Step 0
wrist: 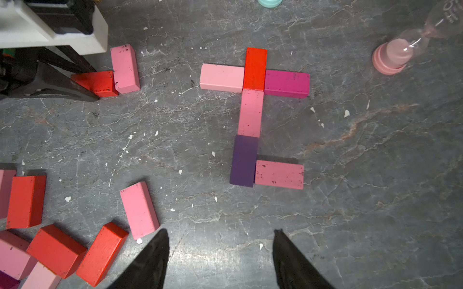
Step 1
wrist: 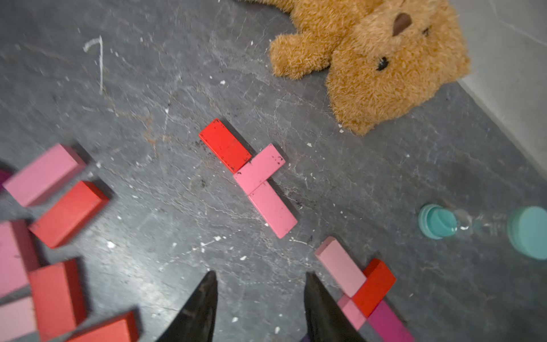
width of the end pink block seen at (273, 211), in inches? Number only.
1.1

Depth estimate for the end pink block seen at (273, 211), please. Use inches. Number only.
8.9

